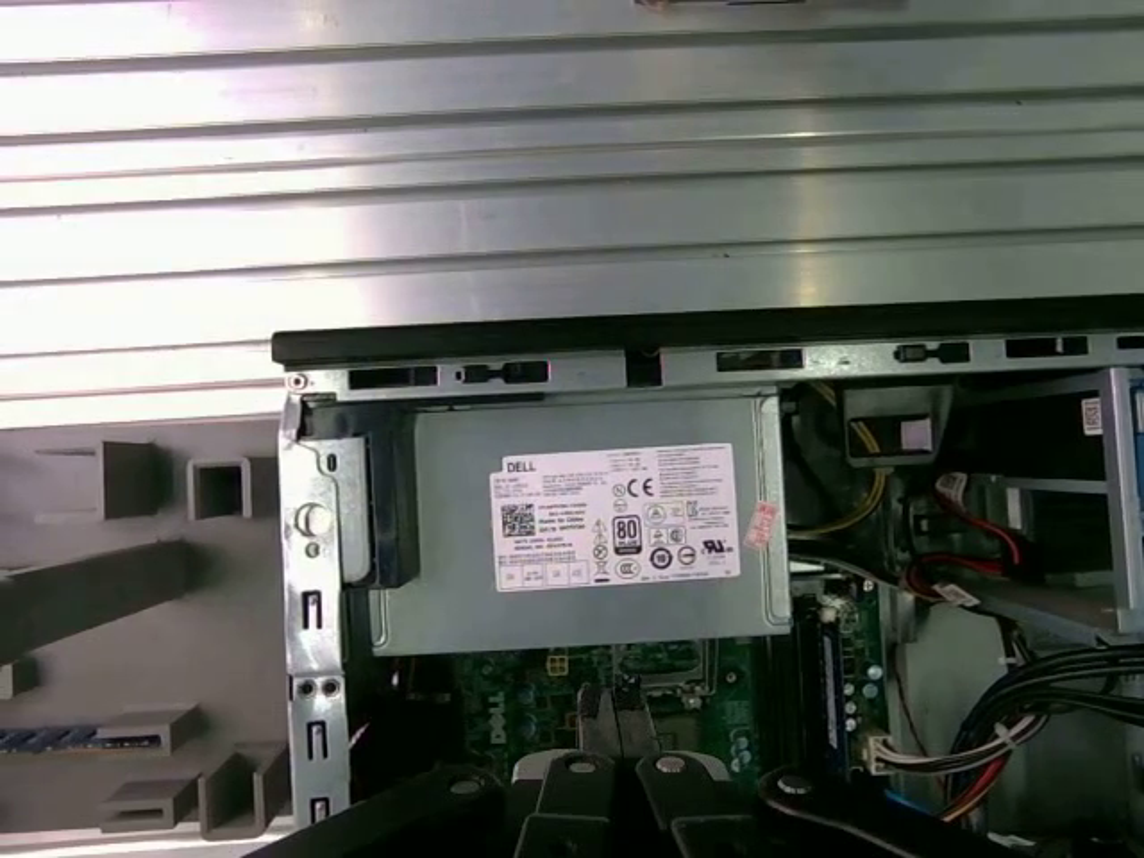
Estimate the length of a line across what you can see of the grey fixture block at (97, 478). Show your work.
True size ≈ 3.6 cm
Edge pixels: (96, 446), (100, 521)
Size in pixels = √((100 − 96)² + (521 − 446)²) = 75 px
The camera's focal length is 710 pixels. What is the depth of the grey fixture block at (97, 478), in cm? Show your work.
Distance from the camera = focal length × true size / size in pixels = 710 × 3.6 / 75 = 34.1 cm
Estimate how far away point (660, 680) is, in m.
0.358
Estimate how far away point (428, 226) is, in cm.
38.7
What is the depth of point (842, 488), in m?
0.377
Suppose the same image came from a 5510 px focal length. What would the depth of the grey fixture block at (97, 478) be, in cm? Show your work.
Distance from the camera = focal length × true size / size in pixels = 5510 × 3.6 / 75 = 264.5 cm
